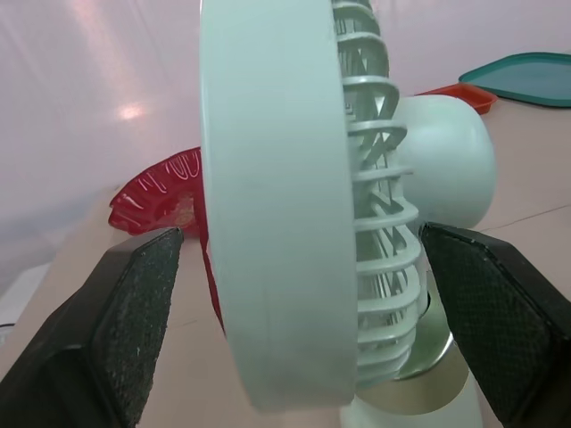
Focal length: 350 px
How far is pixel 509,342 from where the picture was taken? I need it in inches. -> About 2.6 in.
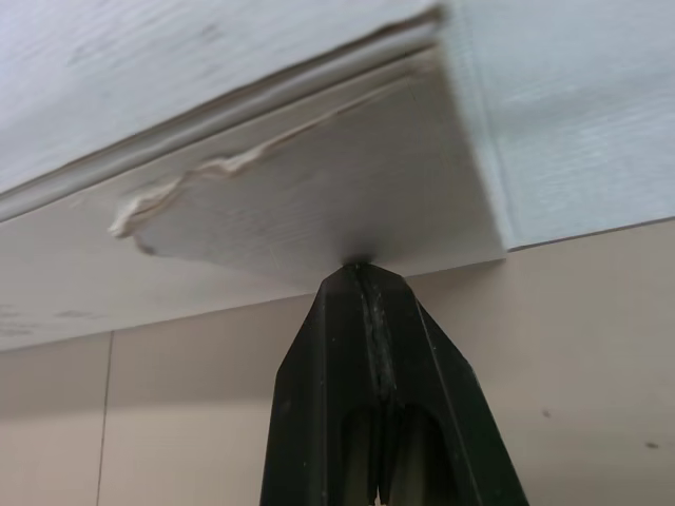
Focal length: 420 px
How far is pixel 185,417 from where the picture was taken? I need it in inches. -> About 5.6 in.
